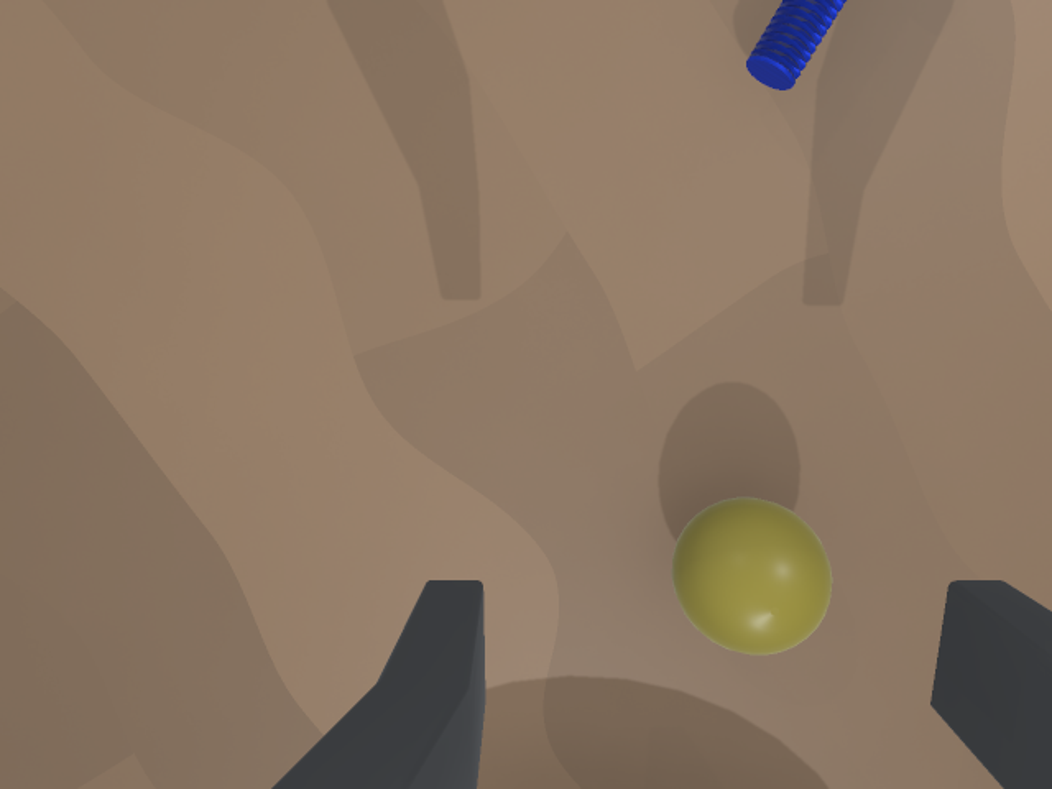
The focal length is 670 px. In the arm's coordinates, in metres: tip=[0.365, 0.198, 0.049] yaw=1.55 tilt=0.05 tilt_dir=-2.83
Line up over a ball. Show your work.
Ball: pixel (752, 576)
Where the gripper would land: (648, 509)
Offset right in the picture ≈ 0.014 m
Offset up in the picture ≈ -0.002 m
Picture right, in the arm's axes = (cos(yaw), sin(yaw)) = (cos(1.55), sin(1.55)) = (0.021, 1.000)
Picture up, in the arm's axes = (-sin(yaw), cos(yaw)) = (-1.000, 0.021)
Move = offset right * picture right + offset up * picture up = 0.014 * (0.021, 1.000) + (-0.002) * (-1.000, 0.021) = (0.002, 0.014) m
New position = tip + move = (0.365, 0.198) + (0.002, 0.014) = (0.367, 0.212) m
Distance to move = sqrt(0.002^2 + 0.014^2) = 0.014 m
Lined up before the move (within 0.02 m)? 0.014 < 0.02, so yes
